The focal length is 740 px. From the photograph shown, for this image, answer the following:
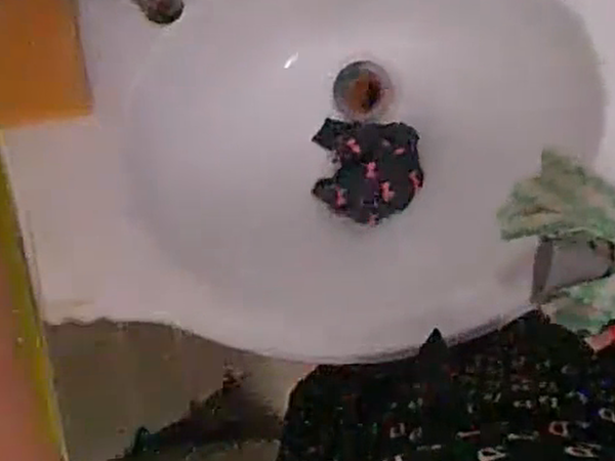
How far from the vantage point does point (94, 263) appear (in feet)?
2.142

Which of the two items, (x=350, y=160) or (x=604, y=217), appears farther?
(x=350, y=160)

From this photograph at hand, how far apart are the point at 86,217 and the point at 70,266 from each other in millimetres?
43

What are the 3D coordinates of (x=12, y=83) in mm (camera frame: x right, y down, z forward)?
(-216, -108, 589)

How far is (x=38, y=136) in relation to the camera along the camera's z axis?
0.614 metres

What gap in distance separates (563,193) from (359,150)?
0.241 meters

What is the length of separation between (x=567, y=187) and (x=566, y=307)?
3.00 inches

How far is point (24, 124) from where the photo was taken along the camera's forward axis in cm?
60.6

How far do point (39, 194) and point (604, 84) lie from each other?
45.3 centimetres

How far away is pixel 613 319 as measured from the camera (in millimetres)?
437

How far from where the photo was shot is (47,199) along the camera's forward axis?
0.628m

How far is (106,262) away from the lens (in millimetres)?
658

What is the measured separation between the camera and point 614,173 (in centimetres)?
56.2

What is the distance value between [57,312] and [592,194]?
0.438m

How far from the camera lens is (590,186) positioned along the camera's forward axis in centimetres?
45.5

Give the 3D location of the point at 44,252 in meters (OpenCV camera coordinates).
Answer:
(-0.211, 0.019, 0.633)

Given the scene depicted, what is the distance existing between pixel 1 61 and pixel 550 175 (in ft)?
1.318

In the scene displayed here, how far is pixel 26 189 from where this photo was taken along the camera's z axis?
61.8cm

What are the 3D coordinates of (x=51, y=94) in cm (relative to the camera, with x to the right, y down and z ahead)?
(-19.5, -10.4, 60.8)

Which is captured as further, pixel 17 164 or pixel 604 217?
pixel 17 164
